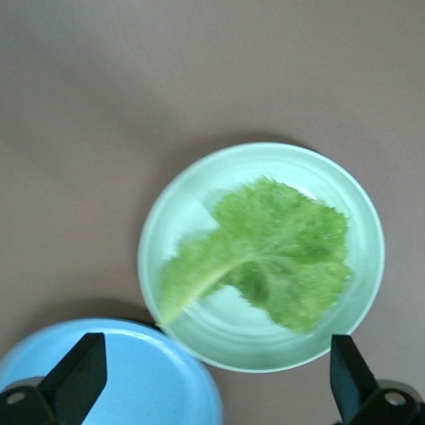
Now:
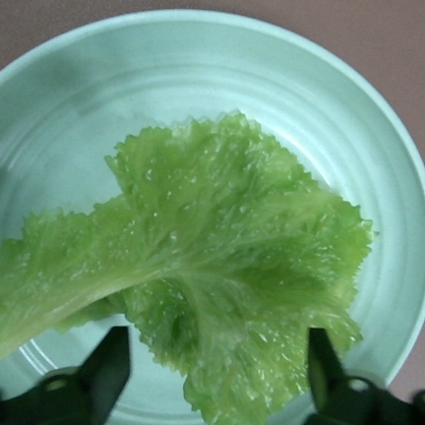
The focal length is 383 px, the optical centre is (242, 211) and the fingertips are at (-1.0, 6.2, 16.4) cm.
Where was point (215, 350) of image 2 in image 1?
[277, 291]
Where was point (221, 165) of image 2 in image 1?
[262, 203]
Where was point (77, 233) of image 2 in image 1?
[203, 249]
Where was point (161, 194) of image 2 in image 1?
[237, 223]
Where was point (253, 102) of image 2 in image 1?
[270, 170]
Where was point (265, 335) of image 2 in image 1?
[302, 281]
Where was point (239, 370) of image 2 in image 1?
[292, 300]
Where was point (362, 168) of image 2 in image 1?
[332, 188]
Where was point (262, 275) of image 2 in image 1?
[293, 251]
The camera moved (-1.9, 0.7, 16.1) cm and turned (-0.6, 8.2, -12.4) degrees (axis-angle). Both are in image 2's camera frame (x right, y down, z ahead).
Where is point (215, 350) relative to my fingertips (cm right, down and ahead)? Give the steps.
Match in image 1: (277, 291)
Lens distortion: small
With the camera's turn undone = (277, 291) rotated by (0.6, -8.2, 12.4) degrees = (205, 287)
Parallax in y = 287 - 350 = -63 px
Pixels from centre = 287 - 211 = 76 px
Depth = (focal length · move down - pixels from centre · move ahead) / parallax = (383 · 0.7 - 76 · 16.1) / (-63) = (268.1 - 1223.6) / (-63) = -955.5 / (-63) = 15.2 cm
Right of the camera = (x - centre x) · depth / focal length = (215 - 242) · 15.2 / 383 = -1.1 cm
Down from the camera = (y - centre y) · depth / focal length = (350 - 211) · 15.2 / 383 = 5.5 cm
Offset = (right, down, depth) - fingertips = (-1.1, 5.5, 15.2) - (-1.0, 6.2, 16.4) = (-0.1, -0.7, -1.2) cm
Would closing now pinch that exact spot? yes
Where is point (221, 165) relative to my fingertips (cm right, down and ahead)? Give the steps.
Match in image 1: (262, 203)
Lens distortion: small
With the camera's turn undone = (262, 203) rotated by (0.6, -8.2, 12.4) degrees = (209, 198)
Parallax in y = 198 - 165 = 33 px
Pixels from centre = 198 - 211 = -13 px
Depth = (focal length · move down - pixels from centre · move ahead) / parallax = (383 · 0.7 - (-13) · 16.1) / 33 = (268.1 - (-209.3)) / 33 = 477.4 / 33 = 14.5 cm
Right of the camera = (x - centre x) · depth / focal length = (221 - 242) · 14.5 / 383 = -0.8 cm
Down from the camera = (y - centre y) · depth / focal length = (165 - 211) · 14.5 / 383 = -1.7 cm
Offset = (right, down, depth) - fingertips = (-0.8, -1.7, 14.5) - (-1.0, 6.2, 16.4) = (0.2, -7.9, -1.9) cm
Would closing now pinch that exact spot? no
